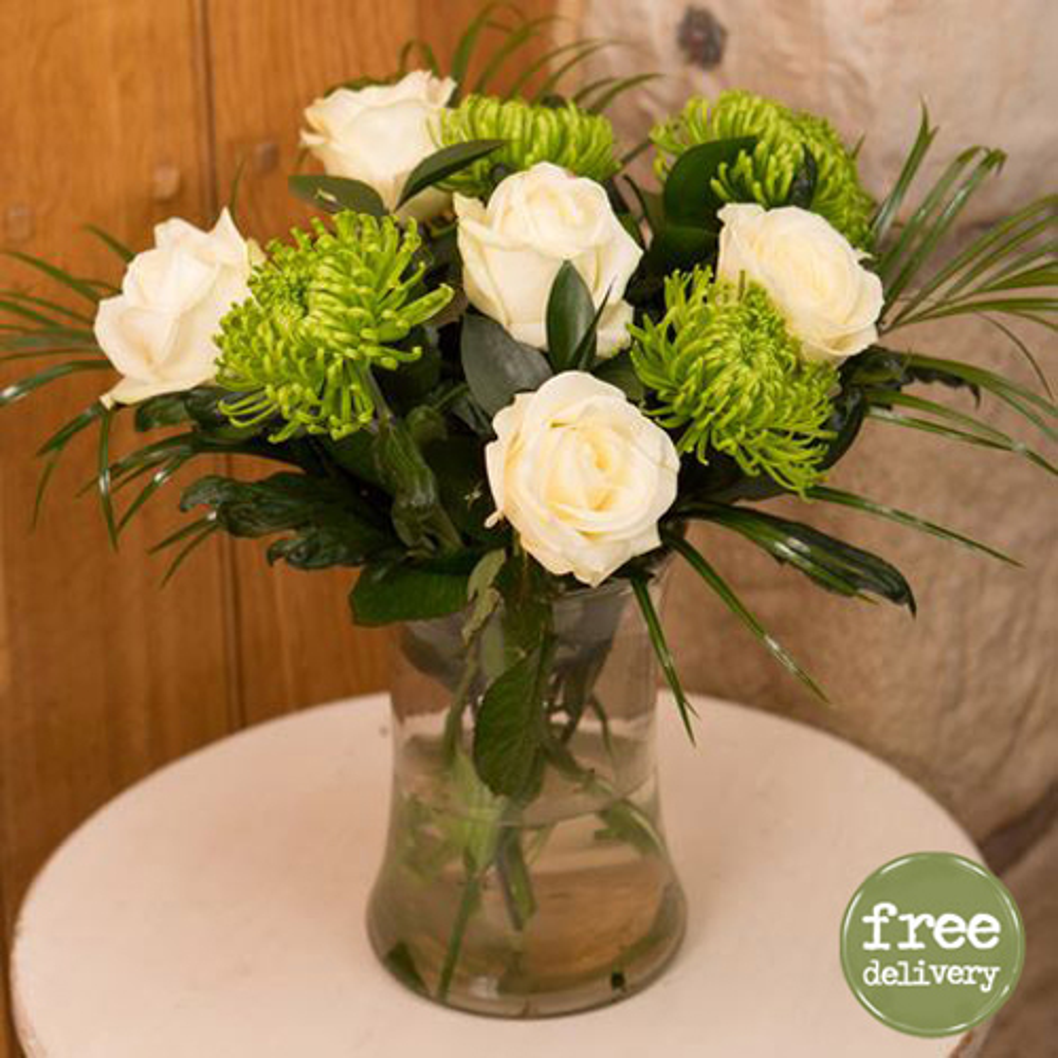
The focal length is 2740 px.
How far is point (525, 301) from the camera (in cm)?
116.5
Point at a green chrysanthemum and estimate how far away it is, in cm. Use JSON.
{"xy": [324, 324], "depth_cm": 109.8}
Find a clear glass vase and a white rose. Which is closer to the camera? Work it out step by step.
Clear glass vase: pixel (538, 847), depth ~ 128.8 cm
White rose: pixel (580, 475), depth ~ 111.7 cm
Depths: 111.7 < 128.8
Closer to the camera: white rose
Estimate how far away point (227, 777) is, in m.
1.525
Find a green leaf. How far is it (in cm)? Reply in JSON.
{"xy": [815, 555], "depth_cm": 119.3}
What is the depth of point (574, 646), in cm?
126.1
